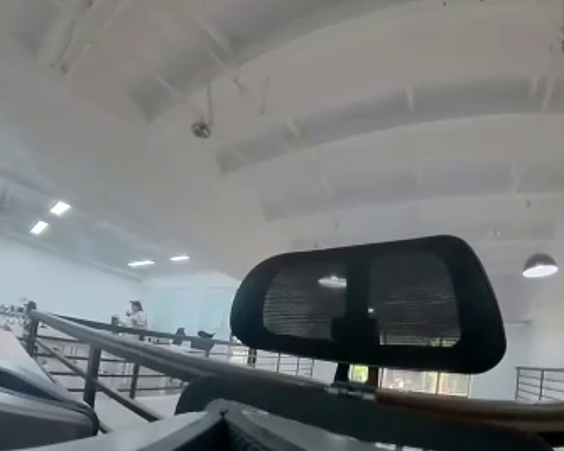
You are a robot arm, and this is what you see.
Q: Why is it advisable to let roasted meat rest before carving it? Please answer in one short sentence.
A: Resting helps the meat retain its juices when it is carved.
Q: How far off is the headrest @ (368,304) from whoever took this picture? In centimeters, please.
A: Approximately 34 cm
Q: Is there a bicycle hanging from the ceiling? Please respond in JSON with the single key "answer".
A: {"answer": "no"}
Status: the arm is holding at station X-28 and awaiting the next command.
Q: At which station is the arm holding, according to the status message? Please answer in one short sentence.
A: The arm is holding at station X-28.
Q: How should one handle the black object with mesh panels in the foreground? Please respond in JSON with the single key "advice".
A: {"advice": "Grip it by its solid outer frame and avoid pressing on or snagging the mesh."}
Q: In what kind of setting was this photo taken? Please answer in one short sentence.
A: It was taken inside a large indoor space with a high white ceiling.
Q: Tell me how far into the scene the surface at (200,70) sits, measured from the camera. In centimeters, please.
A: Approximately 262 cm
